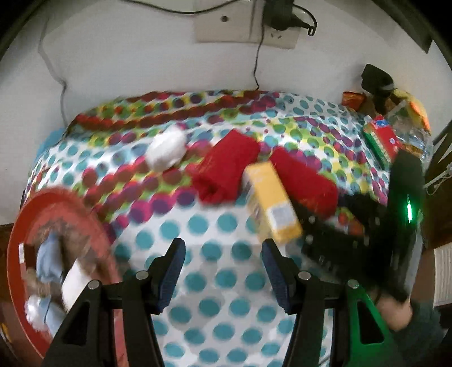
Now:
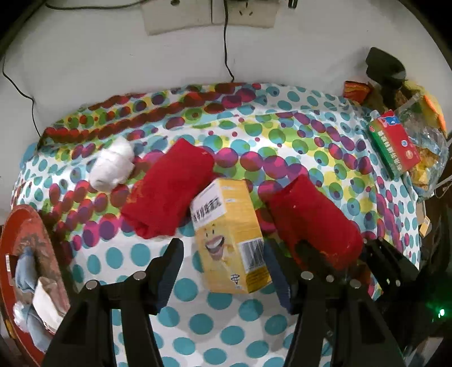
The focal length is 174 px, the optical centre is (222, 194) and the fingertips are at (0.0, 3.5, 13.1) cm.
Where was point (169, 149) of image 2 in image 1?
[224, 136]
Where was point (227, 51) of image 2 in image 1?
[257, 65]
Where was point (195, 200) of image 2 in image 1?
[245, 178]
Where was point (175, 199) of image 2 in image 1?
[235, 173]
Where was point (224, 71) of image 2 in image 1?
[251, 80]
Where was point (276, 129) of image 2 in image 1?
[295, 129]
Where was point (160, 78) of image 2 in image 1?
[196, 81]
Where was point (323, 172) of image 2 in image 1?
[331, 162]
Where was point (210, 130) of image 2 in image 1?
[247, 126]
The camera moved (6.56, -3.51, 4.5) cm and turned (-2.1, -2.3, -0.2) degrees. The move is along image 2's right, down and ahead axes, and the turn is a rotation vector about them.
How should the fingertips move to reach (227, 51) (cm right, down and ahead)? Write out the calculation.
Same point in image 1: (257, 65)
Lens distortion: too large to triangulate
Estimated depth ≈ 18.9 cm
Right of the camera ≈ 0.7 cm
Down from the camera ≈ -20.9 cm
From the fingertips = (right, down, depth) - fingertips = (0.7, -20.9, 18.9) - (0.0, 3.5, 13.1) = (0.7, -24.4, 5.8) cm
Between the fingers? no
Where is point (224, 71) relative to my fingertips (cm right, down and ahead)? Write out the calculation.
Same point in image 1: (251, 80)
Lens distortion: too large to triangulate
Estimated depth ≈ 22.3 cm
Right of the camera ≈ 0.3 cm
Down from the camera ≈ -19.5 cm
From the fingertips = (right, down, depth) - fingertips = (0.3, -19.5, 22.3) - (0.0, 3.5, 13.1) = (0.3, -23.0, 9.2) cm
Between the fingers? no
